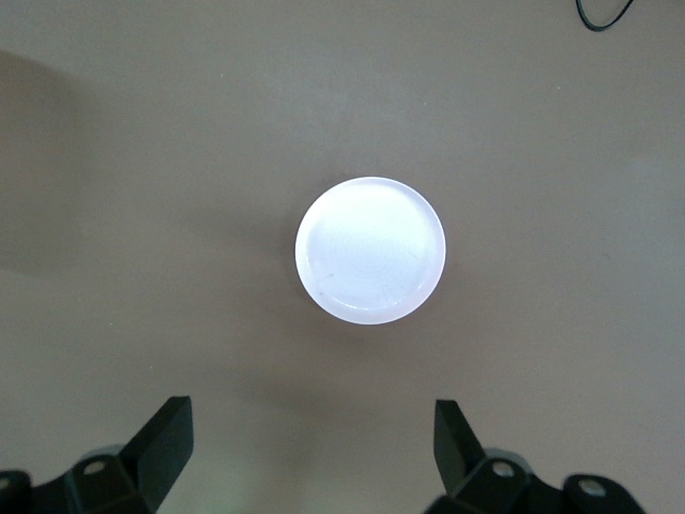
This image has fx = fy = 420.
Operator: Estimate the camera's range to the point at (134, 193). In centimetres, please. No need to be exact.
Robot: Around 51 cm
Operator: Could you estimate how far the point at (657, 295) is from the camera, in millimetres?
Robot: Around 542 mm
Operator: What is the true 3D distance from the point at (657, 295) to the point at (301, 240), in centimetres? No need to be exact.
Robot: Around 47 cm
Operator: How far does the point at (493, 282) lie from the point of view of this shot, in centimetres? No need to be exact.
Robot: Around 54 cm
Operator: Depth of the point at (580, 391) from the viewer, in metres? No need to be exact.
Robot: Around 0.57 m
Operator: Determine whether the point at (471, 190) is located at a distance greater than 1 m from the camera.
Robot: Nope
